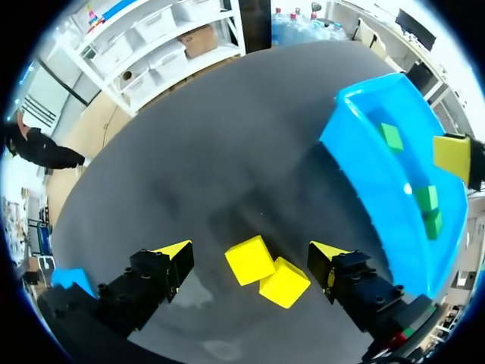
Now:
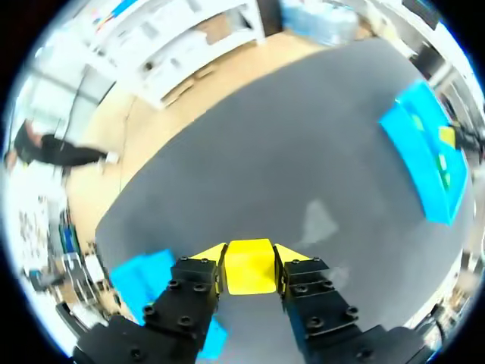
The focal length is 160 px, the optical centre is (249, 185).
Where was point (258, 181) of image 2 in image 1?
[131, 219]
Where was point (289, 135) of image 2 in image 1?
[166, 165]
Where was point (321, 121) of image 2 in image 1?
[212, 143]
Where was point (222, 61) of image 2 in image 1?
[201, 75]
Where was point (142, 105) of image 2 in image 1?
[122, 114]
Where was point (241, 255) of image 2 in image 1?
moved
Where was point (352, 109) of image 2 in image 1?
[270, 121]
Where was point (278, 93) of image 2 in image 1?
[173, 110]
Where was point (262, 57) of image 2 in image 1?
hidden
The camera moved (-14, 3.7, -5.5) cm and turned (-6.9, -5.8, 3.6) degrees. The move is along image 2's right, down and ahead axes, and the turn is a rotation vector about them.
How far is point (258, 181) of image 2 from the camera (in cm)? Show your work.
In image 1: (131, 219)
Lens distortion: too large to triangulate
Estimated depth ≈ 22.8 cm
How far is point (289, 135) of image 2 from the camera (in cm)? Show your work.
In image 1: (166, 165)
Lens distortion: too large to triangulate
Estimated depth ≈ 22.5 cm
